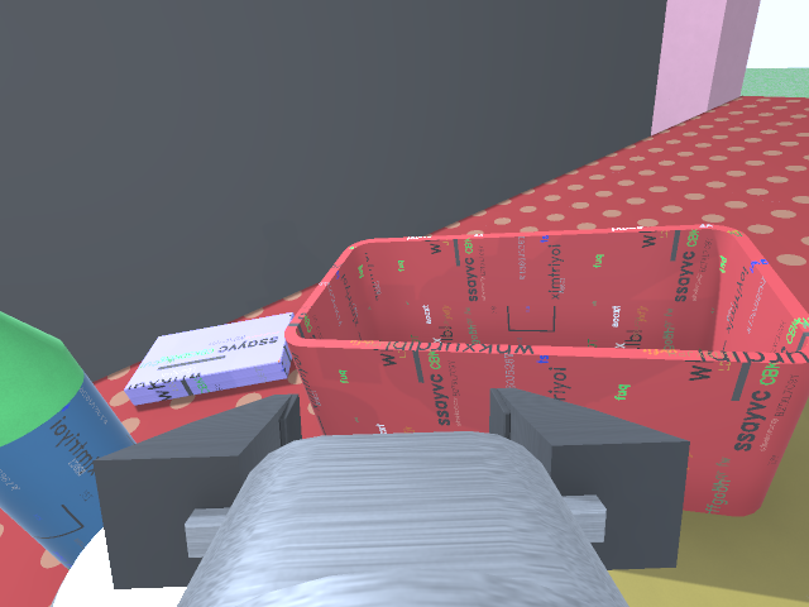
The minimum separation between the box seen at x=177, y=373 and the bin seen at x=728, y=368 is 7 cm.
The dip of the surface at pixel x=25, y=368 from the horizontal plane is 65°.
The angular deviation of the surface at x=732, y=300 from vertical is 0°.
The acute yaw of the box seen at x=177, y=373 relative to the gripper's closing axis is 2°.
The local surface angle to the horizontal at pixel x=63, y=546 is 90°.
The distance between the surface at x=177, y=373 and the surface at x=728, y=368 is 38 cm.
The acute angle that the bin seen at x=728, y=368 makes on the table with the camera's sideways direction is 15°.
